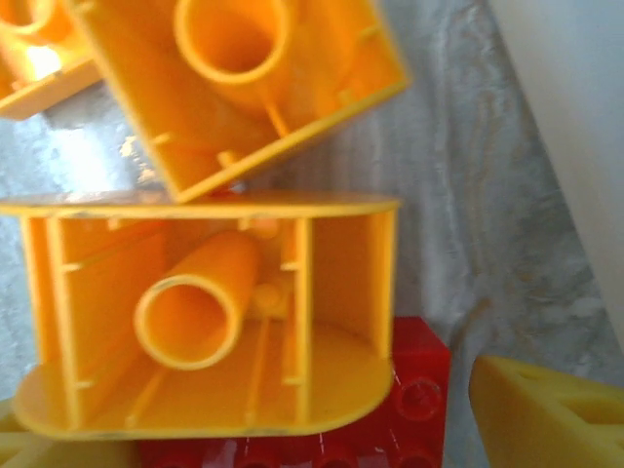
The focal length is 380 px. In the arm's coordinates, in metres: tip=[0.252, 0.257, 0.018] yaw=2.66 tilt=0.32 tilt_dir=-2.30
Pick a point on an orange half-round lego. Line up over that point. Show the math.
Orange half-round lego: pixel (209, 313)
Where the gripper would land: (317, 378)
Offset right in the image ≈ -0.020 m
Offset up in the image ≈ 0.027 m
Image right, in the arm's axes = (cos(yaw), sin(yaw)) = (cos(2.66), sin(2.66)) = (-0.886, 0.463)
Image up, in the arm's axes = (-sin(yaw), cos(yaw)) = (-0.463, -0.886)
Move = offset right * image right + offset up * image up = -0.020 * (-0.886, 0.463) + 0.027 * (-0.463, -0.886) = (0.005, -0.033) m
Target = tip + move = (0.252, 0.257) + (0.005, -0.033) = (0.257, 0.224) m
Distance to move = sqrt(0.005^2 + (-0.033)^2) = 0.033 m
Lined up to begin with (within 0.02 m)? 0.033 >= 0.02, so no
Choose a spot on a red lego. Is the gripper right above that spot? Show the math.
Red lego: pixel (418, 399)
Where the gripper would land: (317, 378)
Offset right in the image ≈ 0.017 m
Offset up in the image ≈ 0.007 m (measured parallel to the ground, though from here the point appears below the landing spot)
Image right, in the arm's axes = (cos(yaw), sin(yaw)) = (cos(2.66), sin(2.66)) = (-0.886, 0.463)
Image up, in the arm's axes = (-sin(yaw), cos(yaw)) = (-0.463, -0.886)
Move = offset right * image right + offset up * image up = 0.017 * (-0.886, 0.463) + 0.007 * (-0.463, -0.886) = (-0.018, 0.002) m
Target = tip + move = (0.252, 0.257) + (-0.018, 0.002) = (0.234, 0.259) m
Distance to move = sqrt((-0.018)^2 + 0.002^2) = 0.018 m
Lined up (within 0.02 m)? 0.018 < 0.02, so yes
